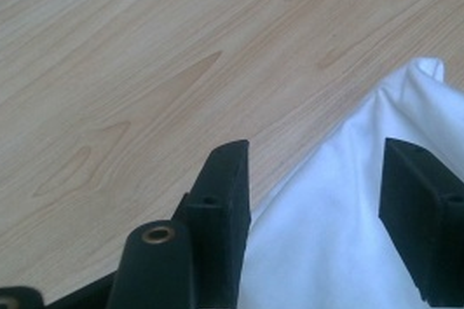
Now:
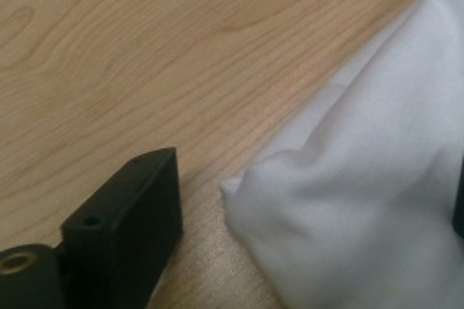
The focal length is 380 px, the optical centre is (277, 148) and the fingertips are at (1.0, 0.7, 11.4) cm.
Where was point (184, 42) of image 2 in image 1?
[183, 167]
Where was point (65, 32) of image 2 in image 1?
[110, 163]
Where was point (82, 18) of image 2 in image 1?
[121, 153]
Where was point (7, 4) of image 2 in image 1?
[74, 145]
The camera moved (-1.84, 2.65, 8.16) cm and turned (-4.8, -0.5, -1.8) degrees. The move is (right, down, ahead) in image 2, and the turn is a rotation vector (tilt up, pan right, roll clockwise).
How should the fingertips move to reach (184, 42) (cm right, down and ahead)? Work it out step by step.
Same point in image 1: (183, 167)
Lens distortion: small
Without the rotation = (183, 167) rotated by (4.8, 0.5, 1.8) degrees = (186, 132)
Shift in y = 132 − 42 = 90 px
Pixels from centre = 132 − 148 = -16 px
Depth = (focal length × move down − pixels from centre × move ahead) ÷ shift = (380 × 2.65 − (-16) × 8.16) ÷ 90 = (1007 − (-130.56)) ÷ 90 = 1137.56 ÷ 90 = 12.6 cm
Right of the camera = (x − centre x) × depth ÷ focal length = (184 − 277) × 12.6 ÷ 380 = -3.1 cm
Down from the camera = (y − centre y) × depth ÷ focal length = (42 − 148) × 12.6 ÷ 380 = -3.5 cm
From the fingertips = (right, down, depth) − fingertips = (-3.1, -3.5, 12.6) − (1.0, 0.7, 11.4) = (-4.1, -4.2, 1.2) cm
Between the fingers? no
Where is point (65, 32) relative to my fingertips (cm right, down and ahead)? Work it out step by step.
Same point in image 1: (110, 163)
Lens distortion: small
Without the rotation = (110, 163) rotated by (4.8, 0.5, 1.8) degrees = (114, 126)
Shift in y = 126 − 32 = 94 px
Pixels from centre = 126 − 148 = -22 px
Depth = (focal length × move down − pixels from centre × move ahead) ÷ shift = (380 × 2.65 − (-22) × 8.16) ÷ 94 = (1007 − (-179.52)) ÷ 94 = 1186.52 ÷ 94 = 12.6 cm
Right of the camera = (x − centre x) × depth ÷ focal length = (65 − 277) × 12.6 ÷ 380 = -7.0 cm
Down from the camera = (y − centre y) × depth ÷ focal length = (32 − 148) × 12.6 ÷ 380 = -3.8 cm
From the fingertips = (right, down, depth) − fingertips = (-7.0, -3.8, 12.6) − (1.0, 0.7, 11.4) = (-8.0, -4.5, 1.2) cm
Between the fingers? no
